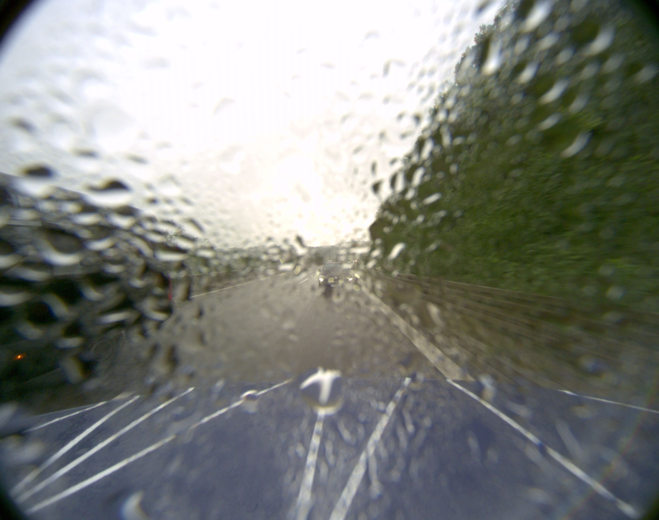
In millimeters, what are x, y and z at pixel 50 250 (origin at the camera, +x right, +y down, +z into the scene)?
(-3356, -150, 2771)

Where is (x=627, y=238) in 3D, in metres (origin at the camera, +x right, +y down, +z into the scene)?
(5.22, -0.42, 4.07)

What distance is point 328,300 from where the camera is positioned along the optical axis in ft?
31.8

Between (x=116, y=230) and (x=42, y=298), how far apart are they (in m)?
1.43

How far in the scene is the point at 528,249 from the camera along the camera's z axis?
6201mm

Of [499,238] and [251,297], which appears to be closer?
[499,238]

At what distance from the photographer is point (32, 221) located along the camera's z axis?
2628 millimetres

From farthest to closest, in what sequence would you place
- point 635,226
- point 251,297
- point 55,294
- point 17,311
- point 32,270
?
point 251,297, point 635,226, point 55,294, point 32,270, point 17,311

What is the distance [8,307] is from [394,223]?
1297 inches

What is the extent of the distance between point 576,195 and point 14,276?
9.07 metres

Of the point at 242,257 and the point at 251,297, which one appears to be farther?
the point at 242,257

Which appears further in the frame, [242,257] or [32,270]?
[242,257]

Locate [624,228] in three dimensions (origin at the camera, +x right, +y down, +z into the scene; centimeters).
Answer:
(518, -61, 408)

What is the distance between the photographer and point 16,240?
8.21 feet

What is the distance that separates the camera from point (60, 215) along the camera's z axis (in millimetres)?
2874

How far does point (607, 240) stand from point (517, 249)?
2.02 m

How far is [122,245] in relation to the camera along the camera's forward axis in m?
3.77

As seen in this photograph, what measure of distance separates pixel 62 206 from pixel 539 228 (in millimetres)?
9709

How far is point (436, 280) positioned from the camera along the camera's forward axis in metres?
9.29

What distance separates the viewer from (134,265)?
3.95 m

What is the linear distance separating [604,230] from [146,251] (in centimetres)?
856

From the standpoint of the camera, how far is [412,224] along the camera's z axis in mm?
26257

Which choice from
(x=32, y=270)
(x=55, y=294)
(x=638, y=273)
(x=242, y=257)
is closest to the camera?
(x=32, y=270)
